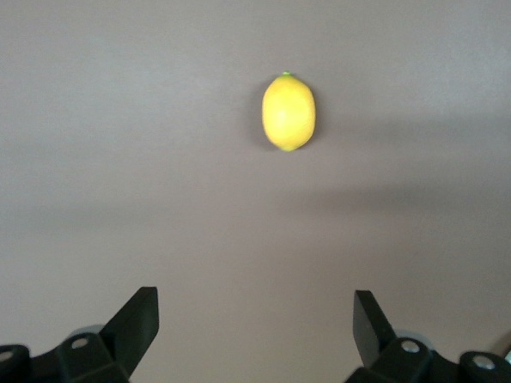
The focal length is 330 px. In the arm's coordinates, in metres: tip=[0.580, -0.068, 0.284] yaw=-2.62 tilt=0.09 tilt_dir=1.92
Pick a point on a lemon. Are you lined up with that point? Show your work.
Lemon: pixel (288, 103)
Spot straight below the gripper: (273, 188)
Gap right in the image ≈ 0.022 m
Gap up in the image ≈ 0.110 m
Image right, in the arm's axes = (cos(yaw), sin(yaw)) = (cos(-2.62), sin(-2.62)) = (-0.867, -0.498)
Image up, in the arm's axes = (-sin(yaw), cos(yaw)) = (0.498, -0.867)
Move = gap right * image right + gap up * image up = 0.022 * (-0.867, -0.498) + 0.110 * (0.498, -0.867) = (0.036, -0.106) m
Goal = tip + move = (0.580, -0.068) + (0.036, -0.106) = (0.616, -0.174) m
Length of the move = sqrt(0.036^2 + (-0.106)^2) = 0.112 m
Lined up (within 0.02 m)? 0.112 >= 0.02, so no
